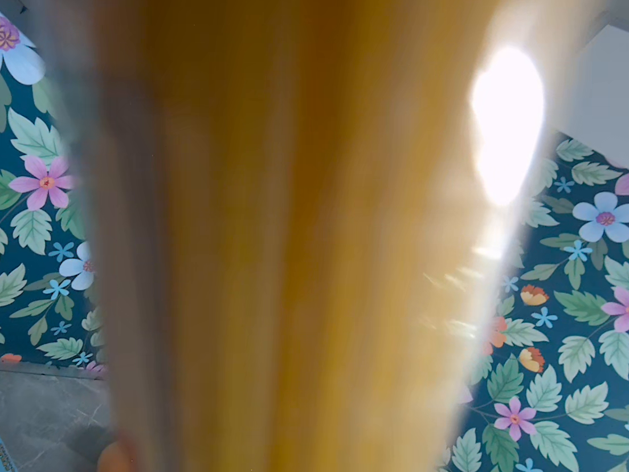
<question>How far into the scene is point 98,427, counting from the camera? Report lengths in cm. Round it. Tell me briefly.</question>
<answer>About 55cm from the camera.</answer>
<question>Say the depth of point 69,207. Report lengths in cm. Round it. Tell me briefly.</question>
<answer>It's about 46cm away.</answer>
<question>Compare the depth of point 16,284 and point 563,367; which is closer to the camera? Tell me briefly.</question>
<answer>The nearer one is point 16,284.</answer>
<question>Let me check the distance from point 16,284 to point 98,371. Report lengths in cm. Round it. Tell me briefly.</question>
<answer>Around 28cm.</answer>
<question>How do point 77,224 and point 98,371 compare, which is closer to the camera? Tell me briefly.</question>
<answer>Point 77,224 is closest.</answer>
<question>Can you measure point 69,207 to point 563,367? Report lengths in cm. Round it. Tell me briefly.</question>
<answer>They're about 78cm apart.</answer>
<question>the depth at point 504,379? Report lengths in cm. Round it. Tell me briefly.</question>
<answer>Somewhere near 68cm.</answer>
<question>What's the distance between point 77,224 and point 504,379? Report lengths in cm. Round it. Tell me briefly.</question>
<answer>It comes to 71cm.</answer>
